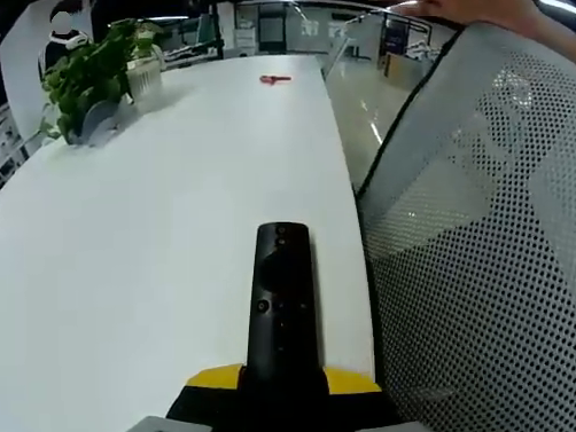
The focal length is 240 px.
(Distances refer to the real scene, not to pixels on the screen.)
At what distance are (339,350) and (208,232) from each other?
0.136 m

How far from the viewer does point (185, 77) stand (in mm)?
821

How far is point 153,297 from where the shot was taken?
0.488 feet

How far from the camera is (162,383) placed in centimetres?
10.5

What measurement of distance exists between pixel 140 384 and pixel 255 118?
38.1 centimetres

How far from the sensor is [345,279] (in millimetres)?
160

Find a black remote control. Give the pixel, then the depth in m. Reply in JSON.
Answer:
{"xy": [280, 319], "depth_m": 0.115}

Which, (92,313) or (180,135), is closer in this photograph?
(92,313)

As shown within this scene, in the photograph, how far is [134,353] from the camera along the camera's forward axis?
4.60 inches

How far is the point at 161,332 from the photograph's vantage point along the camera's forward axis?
130mm

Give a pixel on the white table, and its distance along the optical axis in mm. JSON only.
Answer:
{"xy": [135, 262], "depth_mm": 171}

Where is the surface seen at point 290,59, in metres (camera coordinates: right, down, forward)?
(0.016, -0.777, 1.011)

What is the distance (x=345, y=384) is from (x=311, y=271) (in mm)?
89

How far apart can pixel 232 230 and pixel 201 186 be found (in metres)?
0.079

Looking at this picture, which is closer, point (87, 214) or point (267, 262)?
point (267, 262)

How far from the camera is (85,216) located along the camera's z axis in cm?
21.9

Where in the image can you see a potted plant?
(94, 71)

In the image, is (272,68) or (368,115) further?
(368,115)

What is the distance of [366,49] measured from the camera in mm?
4763

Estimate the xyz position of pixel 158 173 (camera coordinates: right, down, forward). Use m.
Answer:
(-0.158, -0.056, 0.267)
